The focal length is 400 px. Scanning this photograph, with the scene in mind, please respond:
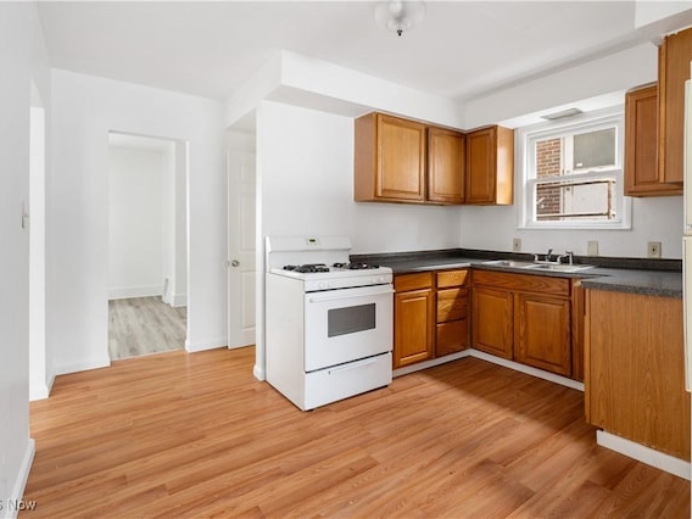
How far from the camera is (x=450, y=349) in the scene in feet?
11.7

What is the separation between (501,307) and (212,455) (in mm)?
2475

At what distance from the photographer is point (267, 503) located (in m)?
1.77

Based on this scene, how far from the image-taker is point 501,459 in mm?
2053

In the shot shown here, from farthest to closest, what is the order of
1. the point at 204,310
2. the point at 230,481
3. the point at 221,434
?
the point at 204,310
the point at 221,434
the point at 230,481

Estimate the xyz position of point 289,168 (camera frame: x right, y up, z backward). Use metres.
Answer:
(-0.48, 0.77, -3.37)

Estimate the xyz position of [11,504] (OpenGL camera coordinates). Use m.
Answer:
(-1.36, -1.00, -1.66)

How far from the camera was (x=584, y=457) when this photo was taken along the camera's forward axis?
2.05 m

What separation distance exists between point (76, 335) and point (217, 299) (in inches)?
48.0

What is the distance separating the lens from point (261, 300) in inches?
131

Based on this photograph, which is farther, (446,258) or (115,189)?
(115,189)

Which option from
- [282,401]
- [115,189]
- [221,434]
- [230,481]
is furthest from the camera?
[115,189]

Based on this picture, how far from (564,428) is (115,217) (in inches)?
276

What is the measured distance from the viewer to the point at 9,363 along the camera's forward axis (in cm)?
167

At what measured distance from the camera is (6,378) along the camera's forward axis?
163 centimetres

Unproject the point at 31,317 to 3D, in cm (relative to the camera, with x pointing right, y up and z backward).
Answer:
(-218, -40, -282)

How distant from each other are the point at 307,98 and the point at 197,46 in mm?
842

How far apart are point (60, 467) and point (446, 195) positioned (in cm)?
353

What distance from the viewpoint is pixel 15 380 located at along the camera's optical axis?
178 cm

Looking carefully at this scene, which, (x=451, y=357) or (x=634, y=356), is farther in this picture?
(x=451, y=357)

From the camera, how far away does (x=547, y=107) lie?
130 inches

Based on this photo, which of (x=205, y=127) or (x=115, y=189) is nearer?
(x=205, y=127)

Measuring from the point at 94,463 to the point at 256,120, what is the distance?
2.66 meters
